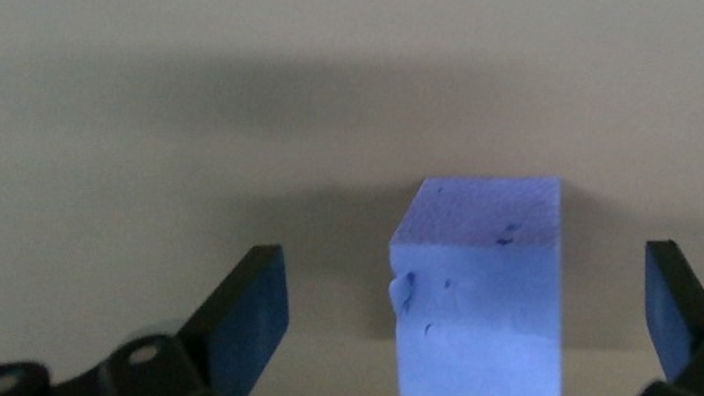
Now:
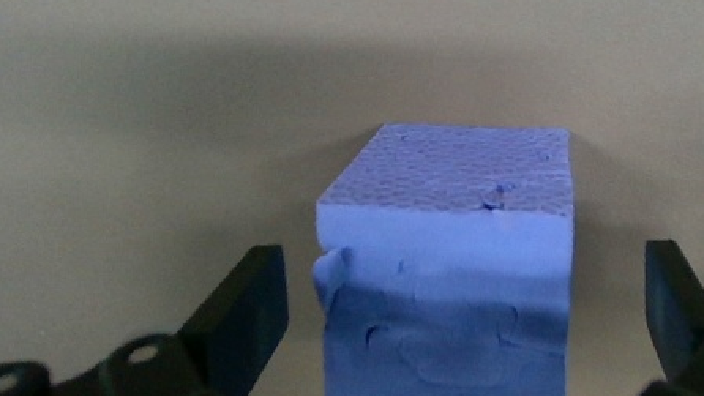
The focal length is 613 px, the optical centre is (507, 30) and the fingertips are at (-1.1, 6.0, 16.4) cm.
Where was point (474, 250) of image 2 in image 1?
[494, 271]
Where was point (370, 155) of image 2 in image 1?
[419, 204]
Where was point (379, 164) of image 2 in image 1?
[426, 212]
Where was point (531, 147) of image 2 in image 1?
[531, 194]
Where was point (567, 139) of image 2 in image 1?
[559, 185]
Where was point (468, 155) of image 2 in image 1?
[487, 202]
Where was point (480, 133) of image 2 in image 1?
[495, 183]
